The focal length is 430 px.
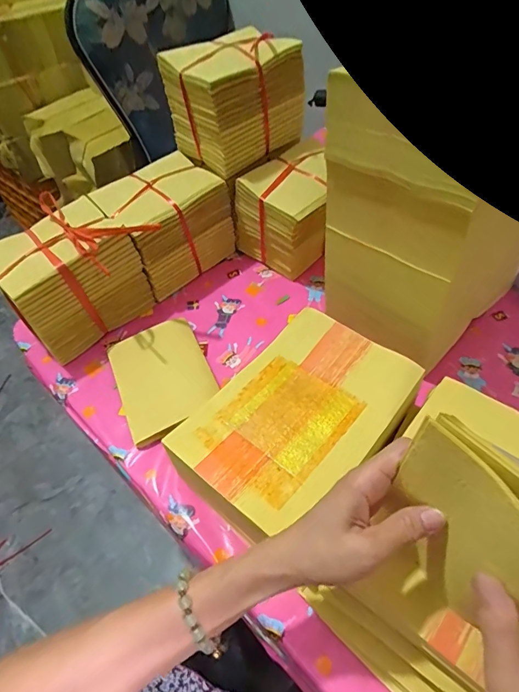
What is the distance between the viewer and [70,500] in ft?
4.069

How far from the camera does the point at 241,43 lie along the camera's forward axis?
0.570 metres

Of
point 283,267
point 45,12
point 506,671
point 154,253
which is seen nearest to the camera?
point 506,671

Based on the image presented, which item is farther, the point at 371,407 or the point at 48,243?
the point at 48,243

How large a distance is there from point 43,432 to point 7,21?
1.264m

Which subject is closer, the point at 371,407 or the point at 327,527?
the point at 327,527

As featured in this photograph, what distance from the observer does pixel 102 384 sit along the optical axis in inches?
22.01

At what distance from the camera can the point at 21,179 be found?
1.527m

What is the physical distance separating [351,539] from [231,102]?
20.35 inches

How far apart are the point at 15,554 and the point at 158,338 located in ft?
3.169

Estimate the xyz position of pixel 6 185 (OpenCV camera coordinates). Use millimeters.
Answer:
(-1172, -743, 1976)

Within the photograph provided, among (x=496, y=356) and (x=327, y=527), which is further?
(x=496, y=356)

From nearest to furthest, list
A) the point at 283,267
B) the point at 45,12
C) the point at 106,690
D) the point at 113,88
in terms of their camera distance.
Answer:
the point at 106,690 < the point at 283,267 < the point at 113,88 < the point at 45,12

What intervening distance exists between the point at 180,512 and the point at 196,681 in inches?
9.05

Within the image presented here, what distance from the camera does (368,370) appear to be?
0.462 m

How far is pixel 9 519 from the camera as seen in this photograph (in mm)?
1215

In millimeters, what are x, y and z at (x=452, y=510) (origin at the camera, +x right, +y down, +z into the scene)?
(120, 103, 266)

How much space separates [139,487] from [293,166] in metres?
0.479

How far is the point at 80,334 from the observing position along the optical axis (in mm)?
573

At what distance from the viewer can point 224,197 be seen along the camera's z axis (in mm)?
623

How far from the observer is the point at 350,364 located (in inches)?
18.48

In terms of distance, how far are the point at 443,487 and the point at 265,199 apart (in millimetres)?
446

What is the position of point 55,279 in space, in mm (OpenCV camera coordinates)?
(-244, -80, 511)
